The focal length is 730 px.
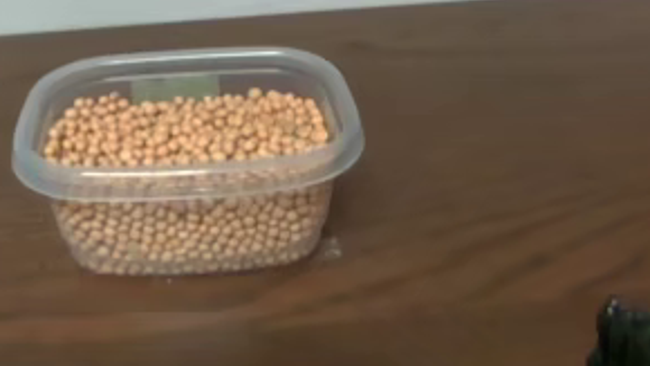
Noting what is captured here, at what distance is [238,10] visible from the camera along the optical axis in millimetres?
601

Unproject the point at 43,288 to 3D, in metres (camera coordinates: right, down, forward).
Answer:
(-0.135, 0.051, 0.336)

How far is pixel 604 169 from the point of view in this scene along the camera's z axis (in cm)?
43.8

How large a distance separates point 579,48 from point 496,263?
26.7 centimetres

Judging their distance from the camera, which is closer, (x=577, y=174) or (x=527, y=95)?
(x=577, y=174)

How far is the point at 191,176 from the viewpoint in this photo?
295mm

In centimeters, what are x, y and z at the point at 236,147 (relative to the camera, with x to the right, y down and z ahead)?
(-4.3, -1.7, 34.5)

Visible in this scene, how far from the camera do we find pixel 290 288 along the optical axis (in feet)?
1.137

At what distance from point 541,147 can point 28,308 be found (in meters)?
0.305

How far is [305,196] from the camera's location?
32.4 centimetres

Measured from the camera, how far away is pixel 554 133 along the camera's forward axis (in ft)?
1.536

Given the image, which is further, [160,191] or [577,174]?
[577,174]

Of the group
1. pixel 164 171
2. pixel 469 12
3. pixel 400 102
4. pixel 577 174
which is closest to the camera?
pixel 164 171

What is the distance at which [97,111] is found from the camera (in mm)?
362

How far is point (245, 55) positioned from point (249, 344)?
156 mm

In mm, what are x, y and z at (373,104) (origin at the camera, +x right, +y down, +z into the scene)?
(30, -52, 490)

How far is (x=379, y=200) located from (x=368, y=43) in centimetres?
19.9

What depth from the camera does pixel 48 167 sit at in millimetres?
294

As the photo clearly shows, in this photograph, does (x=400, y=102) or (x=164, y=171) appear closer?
(x=164, y=171)

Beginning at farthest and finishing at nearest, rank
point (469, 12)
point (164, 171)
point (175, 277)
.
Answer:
point (469, 12) → point (175, 277) → point (164, 171)

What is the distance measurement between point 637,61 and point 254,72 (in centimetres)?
30.8

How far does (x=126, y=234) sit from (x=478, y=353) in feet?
0.518

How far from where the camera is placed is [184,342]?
31.5 centimetres
